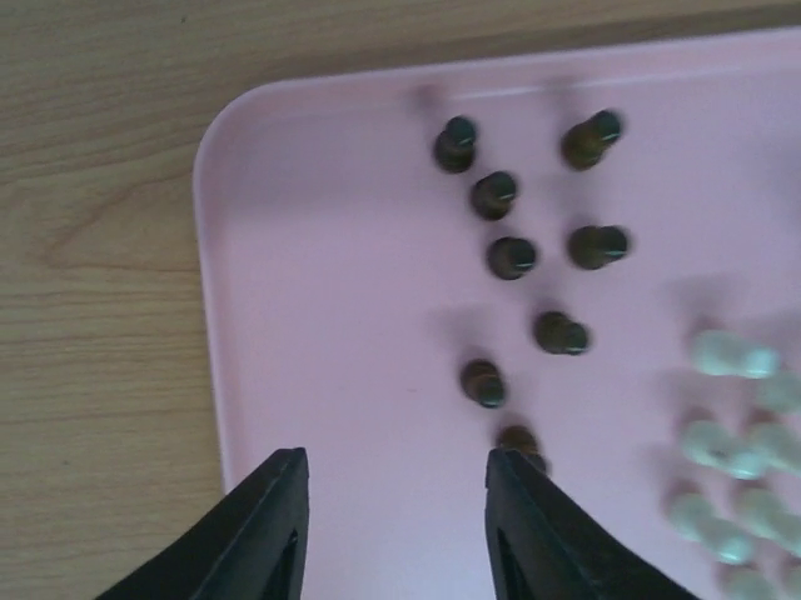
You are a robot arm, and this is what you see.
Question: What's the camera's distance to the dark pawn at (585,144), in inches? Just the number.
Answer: 6.3

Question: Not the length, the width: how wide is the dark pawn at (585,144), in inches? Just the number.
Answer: 0.5

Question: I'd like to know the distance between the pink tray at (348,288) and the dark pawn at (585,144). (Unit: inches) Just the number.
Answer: 3.7

